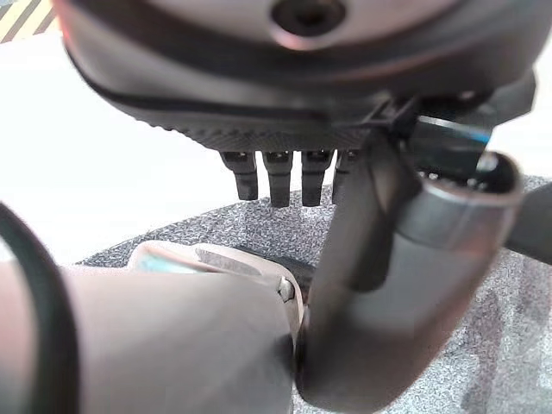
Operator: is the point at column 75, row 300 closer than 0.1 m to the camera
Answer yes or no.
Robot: Yes
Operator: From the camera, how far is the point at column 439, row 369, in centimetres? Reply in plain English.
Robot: Along the camera's viewing axis, the point at column 439, row 369 is 49.0 cm out.
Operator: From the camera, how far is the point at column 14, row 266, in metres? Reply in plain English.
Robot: The point at column 14, row 266 sits 0.066 m from the camera.
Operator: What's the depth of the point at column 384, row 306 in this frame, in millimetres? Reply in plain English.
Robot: The camera sees the point at column 384, row 306 at a depth of 65 mm.
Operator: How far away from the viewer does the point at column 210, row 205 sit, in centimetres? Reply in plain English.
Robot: From where the picture was taken, the point at column 210, row 205 is about 49.3 cm away.
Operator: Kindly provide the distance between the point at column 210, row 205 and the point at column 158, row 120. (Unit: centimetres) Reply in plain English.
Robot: distance from the point at column 210, row 205 to the point at column 158, row 120 is roughly 44.3 cm
